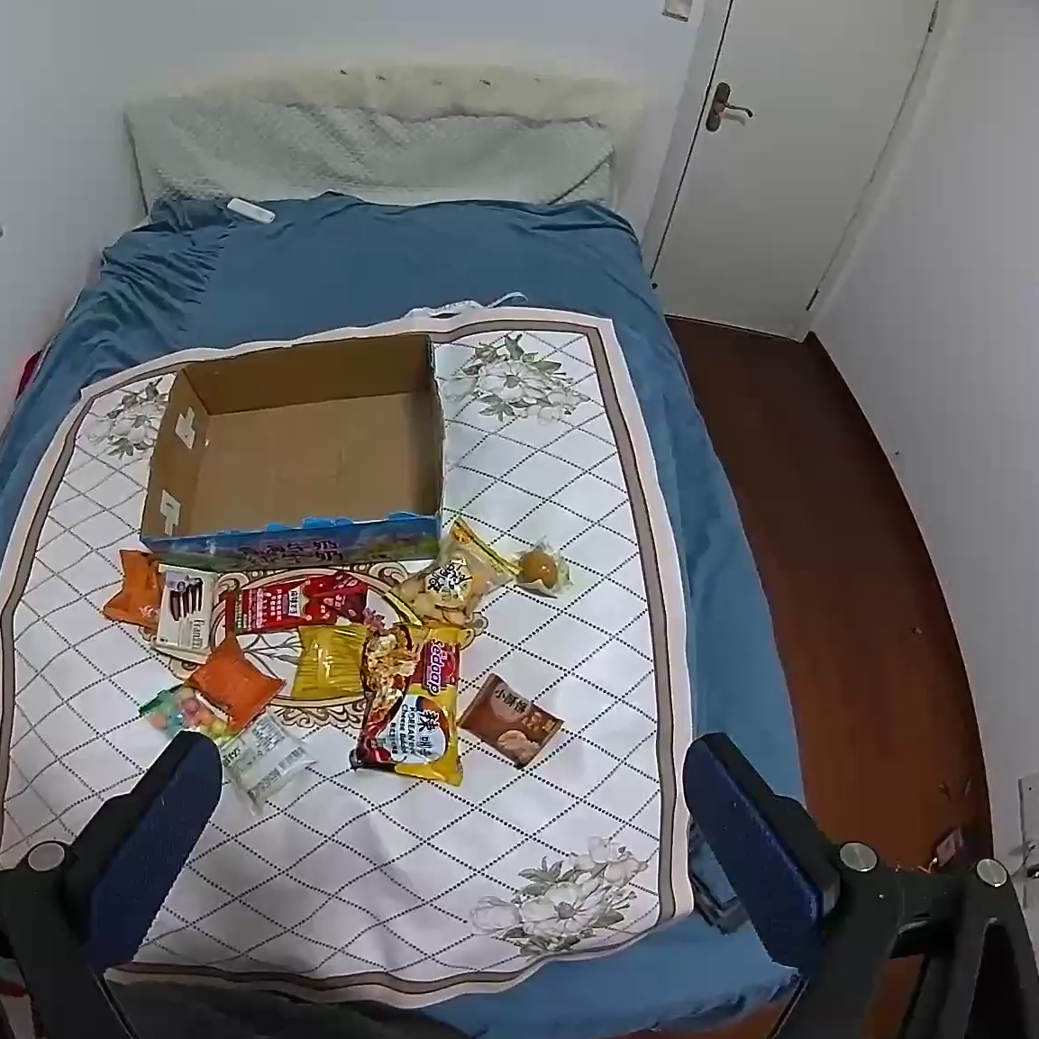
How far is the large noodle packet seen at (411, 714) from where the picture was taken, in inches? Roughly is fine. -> 19
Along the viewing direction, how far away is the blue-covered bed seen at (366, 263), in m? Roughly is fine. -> 1.12
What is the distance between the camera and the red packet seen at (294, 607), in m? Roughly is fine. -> 0.52
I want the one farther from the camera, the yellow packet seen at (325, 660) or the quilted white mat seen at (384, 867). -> yellow packet
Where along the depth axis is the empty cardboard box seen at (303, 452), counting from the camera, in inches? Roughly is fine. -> 23
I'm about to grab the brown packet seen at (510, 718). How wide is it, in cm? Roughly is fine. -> 5
